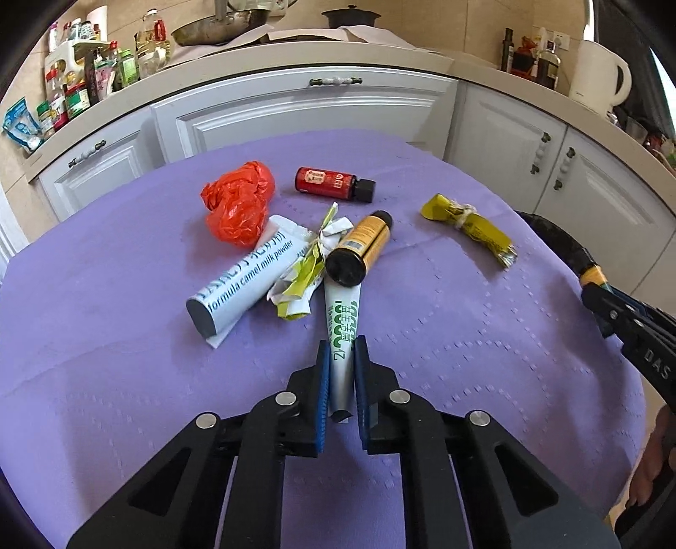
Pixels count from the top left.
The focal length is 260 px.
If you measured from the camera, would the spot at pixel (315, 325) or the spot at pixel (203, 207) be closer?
The spot at pixel (315, 325), I think.

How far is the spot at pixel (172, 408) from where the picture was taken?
Approximately 10.3 cm.

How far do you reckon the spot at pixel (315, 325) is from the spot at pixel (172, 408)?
I get 9.3 cm.

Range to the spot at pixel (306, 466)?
9.2 cm.

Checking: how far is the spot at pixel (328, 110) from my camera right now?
The spot at pixel (328, 110) sits about 49.7 cm away.

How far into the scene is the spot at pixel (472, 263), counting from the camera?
The spot at pixel (472, 263) sits about 17.2 cm away.

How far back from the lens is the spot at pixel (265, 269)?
The camera is 13.3 cm from the spot at pixel (265, 269).

